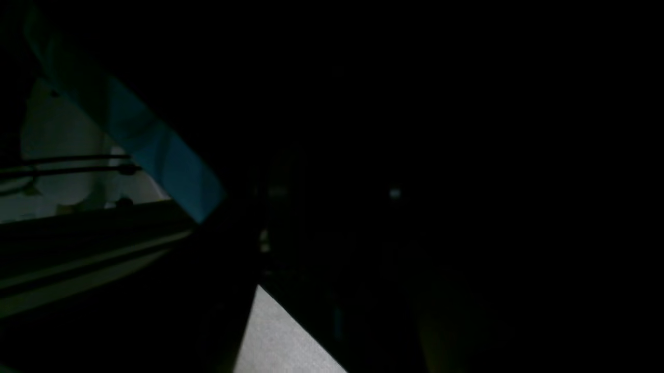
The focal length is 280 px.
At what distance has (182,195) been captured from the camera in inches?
6.75

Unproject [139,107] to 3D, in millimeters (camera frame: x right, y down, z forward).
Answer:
(-124, -51, 181)

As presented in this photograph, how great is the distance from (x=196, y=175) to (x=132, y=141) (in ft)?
0.200

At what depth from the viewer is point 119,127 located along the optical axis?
7.52 inches

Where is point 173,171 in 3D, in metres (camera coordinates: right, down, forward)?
(-0.097, -0.010, 0.173)

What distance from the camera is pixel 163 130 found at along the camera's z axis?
0.174 meters

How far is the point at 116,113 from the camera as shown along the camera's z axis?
19.2 cm

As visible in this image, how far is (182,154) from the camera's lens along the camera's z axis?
0.554 feet

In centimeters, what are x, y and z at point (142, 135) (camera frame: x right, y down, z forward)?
(-12.2, -3.3, 18.1)

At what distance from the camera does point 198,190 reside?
0.166 metres

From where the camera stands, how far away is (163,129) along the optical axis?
174mm

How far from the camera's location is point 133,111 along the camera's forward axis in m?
0.185

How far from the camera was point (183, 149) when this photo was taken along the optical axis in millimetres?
168

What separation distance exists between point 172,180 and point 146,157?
27 mm
